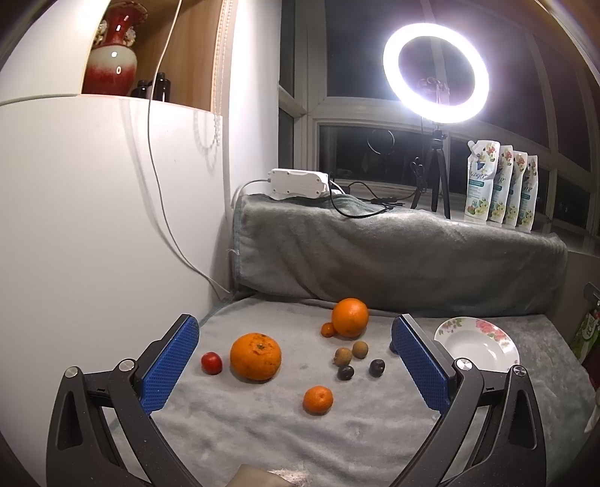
### which of the spot at pixel [399, 66] and the spot at pixel [280, 392] does the camera see from farther away
The spot at pixel [399, 66].

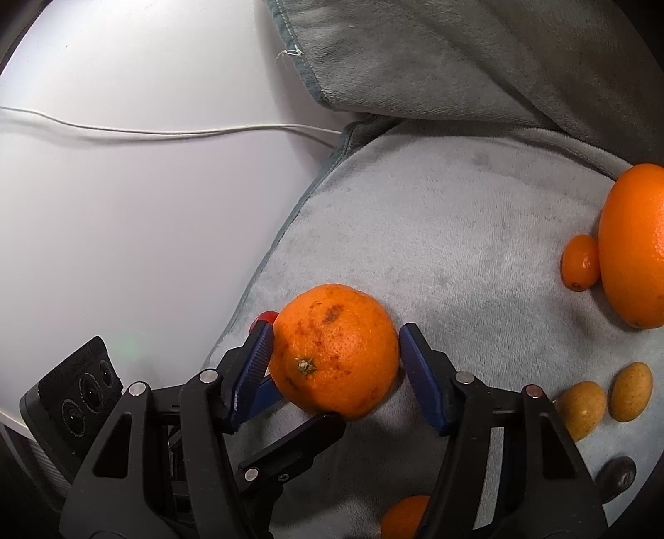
### which of the spot at pixel [429, 413] and the spot at pixel [162, 307] does the camera see from farther away
The spot at pixel [162, 307].

